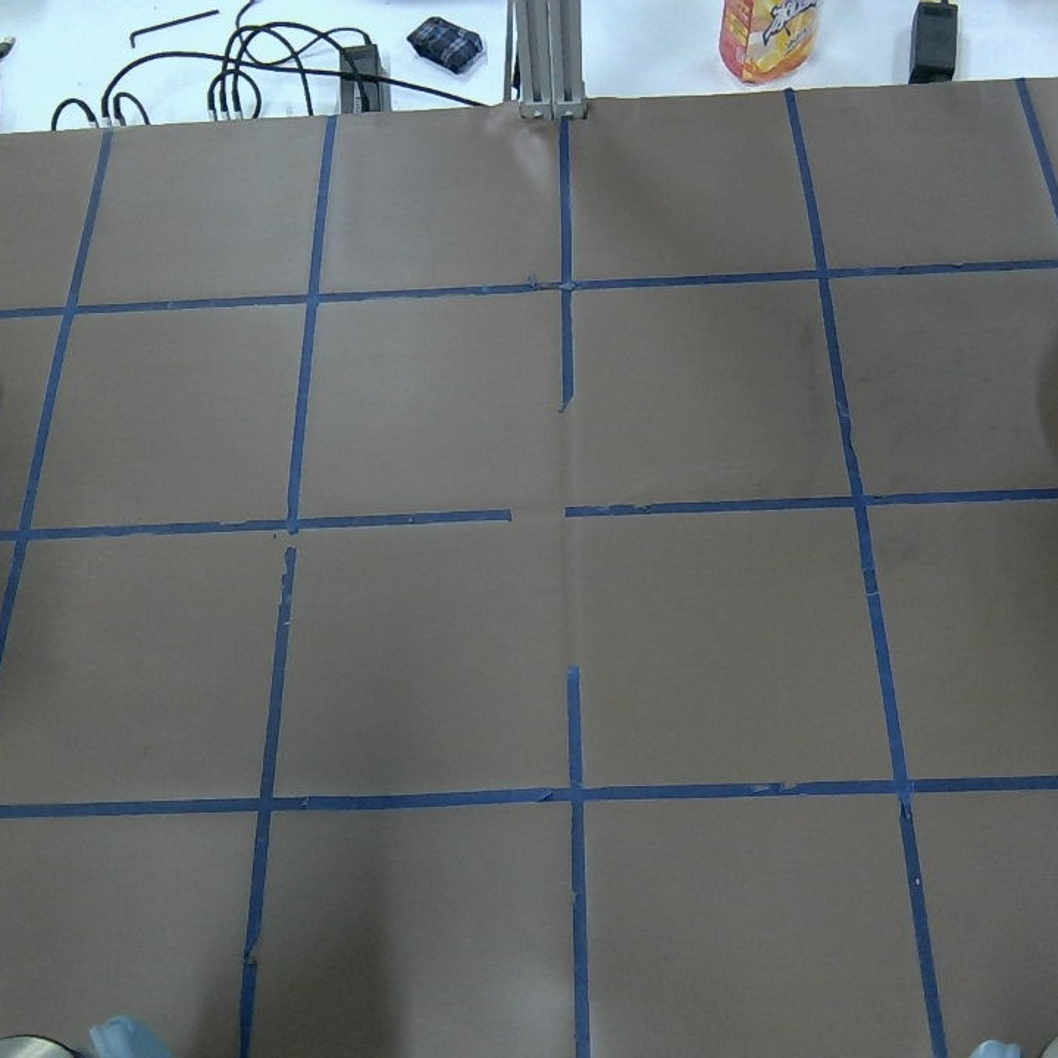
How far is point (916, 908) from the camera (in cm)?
74.0
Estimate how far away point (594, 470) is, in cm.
90.1
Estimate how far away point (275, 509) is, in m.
0.901
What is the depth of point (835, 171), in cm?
102.4
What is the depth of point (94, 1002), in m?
0.743
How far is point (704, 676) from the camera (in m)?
0.821
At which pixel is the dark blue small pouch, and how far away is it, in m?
(453, 46), 1.204 m
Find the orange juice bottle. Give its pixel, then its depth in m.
(758, 40), 1.160 m
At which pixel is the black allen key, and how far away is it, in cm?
(199, 16), 128.2 cm
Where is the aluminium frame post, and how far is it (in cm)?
(550, 33), 97.5 cm
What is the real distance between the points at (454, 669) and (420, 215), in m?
0.477
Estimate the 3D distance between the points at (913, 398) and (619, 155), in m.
0.390
